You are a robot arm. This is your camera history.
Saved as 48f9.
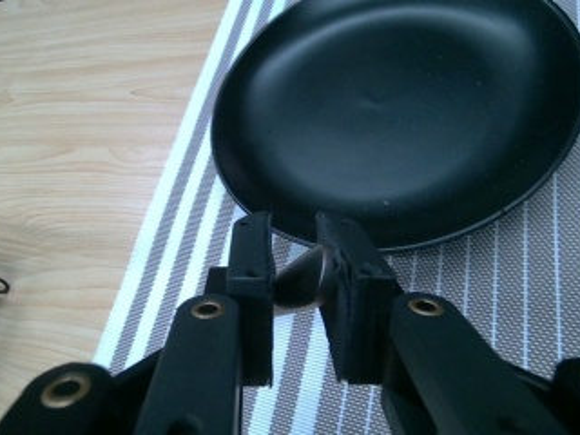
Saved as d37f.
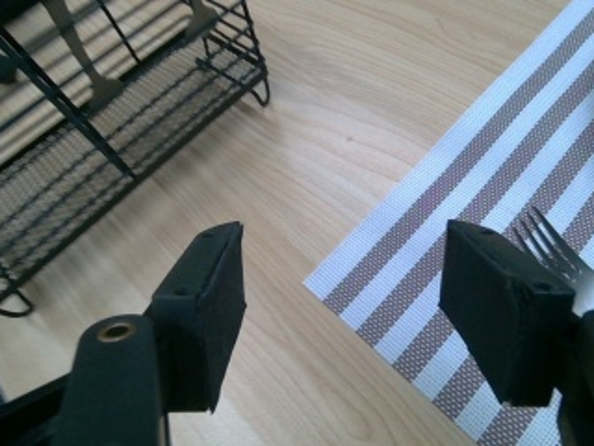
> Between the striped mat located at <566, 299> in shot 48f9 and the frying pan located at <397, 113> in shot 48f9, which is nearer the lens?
striped mat
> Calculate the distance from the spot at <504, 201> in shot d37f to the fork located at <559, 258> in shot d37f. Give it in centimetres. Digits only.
4.0
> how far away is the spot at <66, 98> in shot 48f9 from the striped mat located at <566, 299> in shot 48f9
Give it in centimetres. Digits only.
42.9
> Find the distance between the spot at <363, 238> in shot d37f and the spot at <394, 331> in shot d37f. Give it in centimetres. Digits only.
5.1
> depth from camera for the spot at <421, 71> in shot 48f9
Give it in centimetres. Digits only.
26.0
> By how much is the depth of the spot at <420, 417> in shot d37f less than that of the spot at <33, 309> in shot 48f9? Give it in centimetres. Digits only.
10.7
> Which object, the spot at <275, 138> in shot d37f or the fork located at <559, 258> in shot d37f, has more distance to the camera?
spot at <275, 138> in shot d37f
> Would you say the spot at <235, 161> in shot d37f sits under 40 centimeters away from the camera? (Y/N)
Y
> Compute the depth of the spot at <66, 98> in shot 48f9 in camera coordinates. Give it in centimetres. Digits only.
37.8
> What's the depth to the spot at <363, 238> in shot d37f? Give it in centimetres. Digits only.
21.6
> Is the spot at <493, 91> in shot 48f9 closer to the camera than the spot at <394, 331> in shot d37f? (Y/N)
N
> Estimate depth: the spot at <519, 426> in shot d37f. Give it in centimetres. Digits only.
16.4
